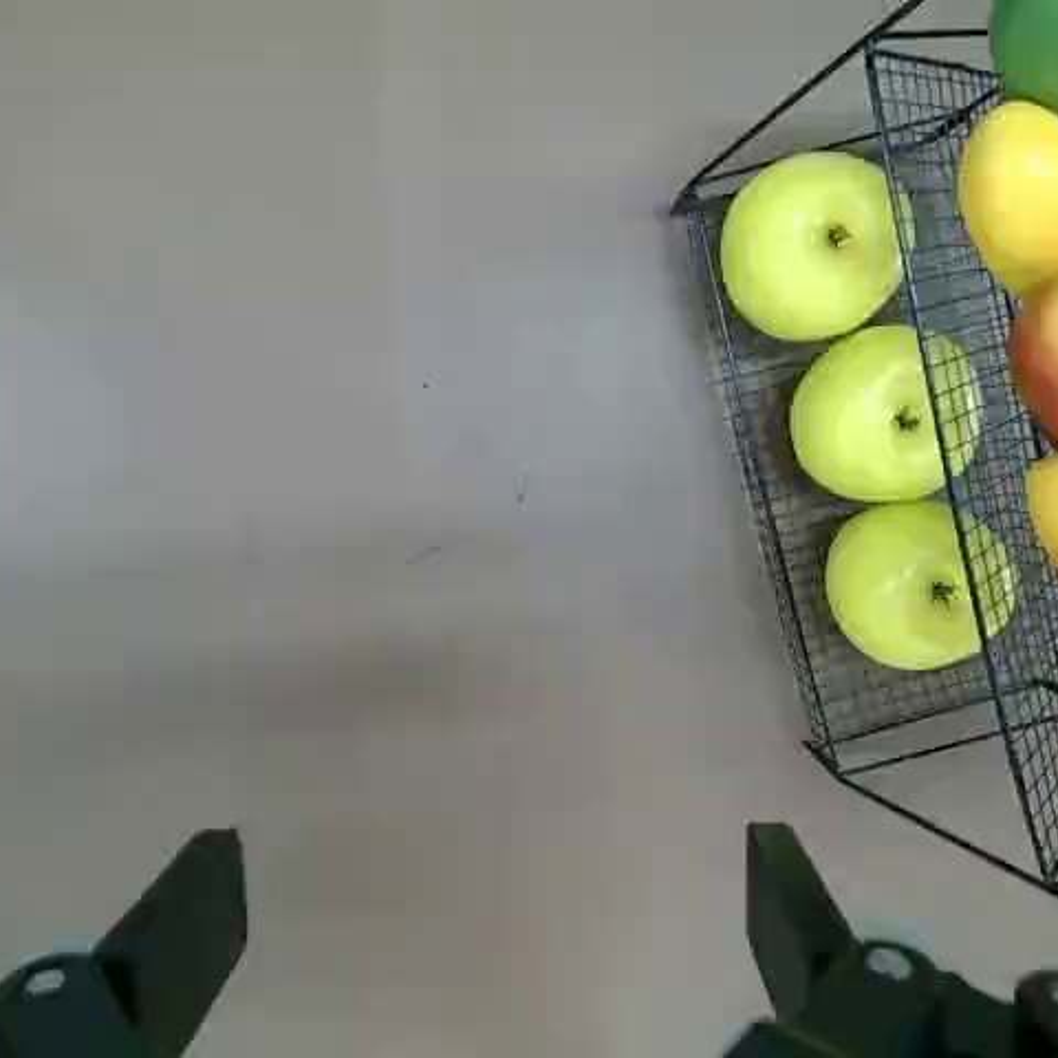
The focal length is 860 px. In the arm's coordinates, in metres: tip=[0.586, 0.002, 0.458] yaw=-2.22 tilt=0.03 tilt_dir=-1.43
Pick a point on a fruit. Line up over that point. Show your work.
Fruit: at (814, 265)
Where the gripper would land: (526, 550)
Error right in the picture ≈ 0.168 m
Error up in the picture ≈ 0.175 m
Picture right, in the arm's axes = (cos(yaw), sin(yaw)) = (cos(-2.22), sin(-2.22)) = (-0.605, -0.797)
Picture up, in the arm's axes = (-sin(yaw), cos(yaw)) = (0.797, -0.605)
Move = error right × picture right + error up × picture up = 0.168 × (-0.605, -0.797) + 0.175 × (0.797, -0.605) = (0.038, -0.240) m
New position = tip + move = (0.586, 0.002) + (0.038, -0.240) = (0.624, -0.238) m
Distance to move = √(0.038² + (-0.240)²) = 0.243 m
Already lined up (within 0.02 m)? 0.243 ≥ 0.02, so no
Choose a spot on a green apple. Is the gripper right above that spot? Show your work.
Green apple: at (895, 583)
Where the gripper would land: (526, 550)
Error right in the picture ≈ 0.227 m
Error up in the picture ≈ -0.013 m
Picture right, in the arm's axes = (cos(yaw), sin(yaw)) = (cos(-2.22), sin(-2.22)) = (-0.605, -0.797)
Picture up, in the arm's axes = (-sin(yaw), cos(yaw)) = (0.797, -0.605)
Move = error right × picture right + error up × picture up = 0.227 × (-0.605, -0.797) + (-0.013) × (0.797, -0.605) = (-0.148, -0.173) m
New position = tip + move = (0.586, 0.002) + (-0.148, -0.173) = (0.438, -0.171) m
Distance to move = √((-0.148)² + (-0.173)²) = 0.228 m
Lined up (within 0.02 m)? 0.228 ≥ 0.02, so no
